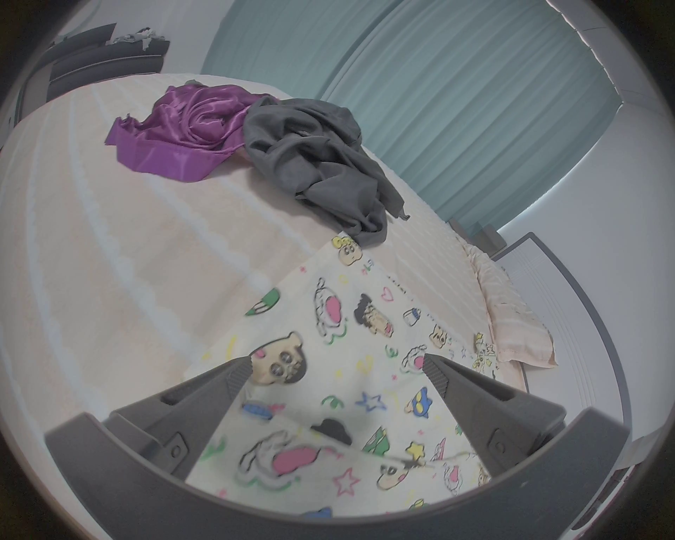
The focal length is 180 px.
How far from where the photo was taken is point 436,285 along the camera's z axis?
1.254ft

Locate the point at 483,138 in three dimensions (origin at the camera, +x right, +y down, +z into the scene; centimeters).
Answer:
(103.1, -93.3, 87.8)

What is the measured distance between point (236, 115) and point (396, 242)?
0.370 metres

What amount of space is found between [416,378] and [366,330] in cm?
9.1

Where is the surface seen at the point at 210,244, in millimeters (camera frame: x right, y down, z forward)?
(-117, -24, 147)

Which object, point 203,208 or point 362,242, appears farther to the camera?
point 362,242

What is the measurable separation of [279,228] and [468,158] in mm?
1508

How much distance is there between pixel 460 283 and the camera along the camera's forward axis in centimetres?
51.3

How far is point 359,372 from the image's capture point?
15.9cm

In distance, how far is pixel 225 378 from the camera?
2.62 inches

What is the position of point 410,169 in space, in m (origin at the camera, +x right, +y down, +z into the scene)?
(0.553, -0.764, 1.204)

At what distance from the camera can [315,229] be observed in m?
0.242

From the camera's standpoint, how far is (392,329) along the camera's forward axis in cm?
22.0

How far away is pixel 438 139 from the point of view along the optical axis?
1008 millimetres

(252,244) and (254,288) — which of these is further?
(252,244)

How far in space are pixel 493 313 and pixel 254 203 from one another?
783 mm

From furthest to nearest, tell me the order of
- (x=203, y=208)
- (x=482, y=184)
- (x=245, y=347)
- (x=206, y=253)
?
1. (x=482, y=184)
2. (x=203, y=208)
3. (x=206, y=253)
4. (x=245, y=347)

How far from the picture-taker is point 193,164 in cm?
15.5

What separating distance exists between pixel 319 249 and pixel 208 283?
0.133 metres

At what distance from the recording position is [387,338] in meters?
0.206

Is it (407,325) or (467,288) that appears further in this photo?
(467,288)

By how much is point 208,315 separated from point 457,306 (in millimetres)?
489

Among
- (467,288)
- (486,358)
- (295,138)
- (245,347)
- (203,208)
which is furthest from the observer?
(467,288)
